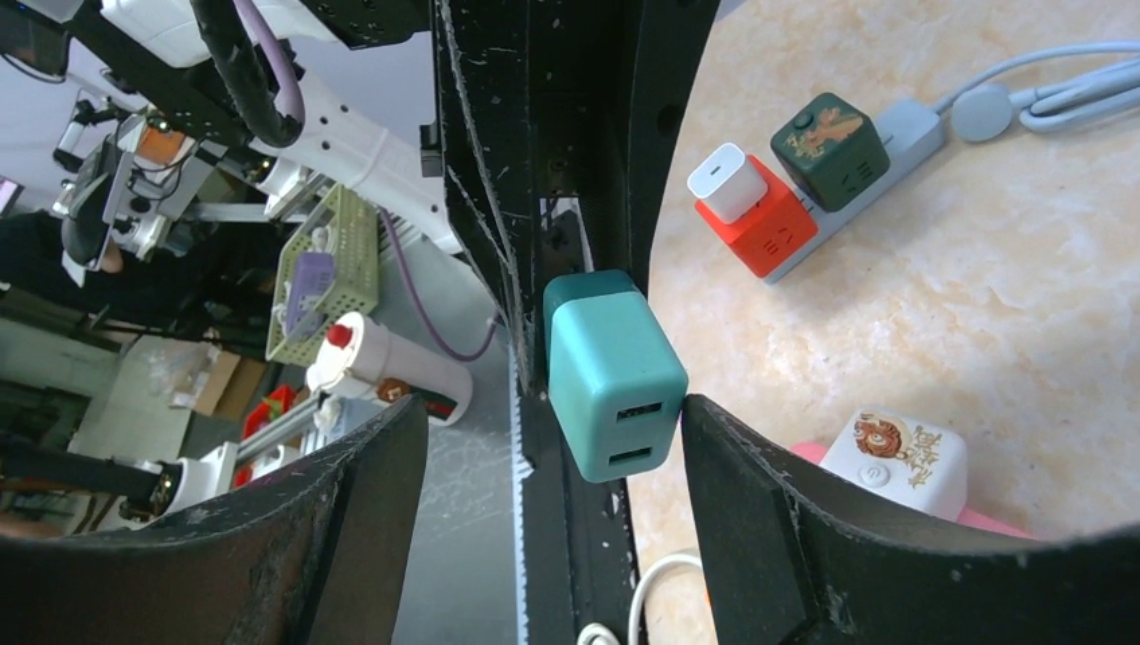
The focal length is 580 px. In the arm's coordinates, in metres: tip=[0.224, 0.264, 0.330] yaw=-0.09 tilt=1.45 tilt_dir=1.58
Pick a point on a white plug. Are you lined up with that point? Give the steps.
White plug: at (726, 182)
Where the gripper would land if lowered vertically: (568, 413)
Offset right in the picture ≈ -0.005 m (measured in the arm's xy plane; from this camera angle, the point appears right of the landing spot)
Offset up in the picture ≈ 0.235 m
Picture right, in the arm's axes = (cos(yaw), sin(yaw)) = (cos(-0.09), sin(-0.09)) = (0.996, -0.090)
Picture up, in the arm's axes = (-sin(yaw), cos(yaw)) = (0.090, 0.996)
Move = offset right · picture right + offset up · picture up = -0.005 · (0.996, -0.090) + 0.235 · (0.090, 0.996) = (0.016, 0.235) m
Goal = tip + move = (0.224, 0.264) + (0.016, 0.235) = (0.240, 0.499) m
Distance to move = √(0.016² + 0.235²) = 0.236 m
Lined up (within 0.02 m)? 0.236 ≥ 0.02, so no
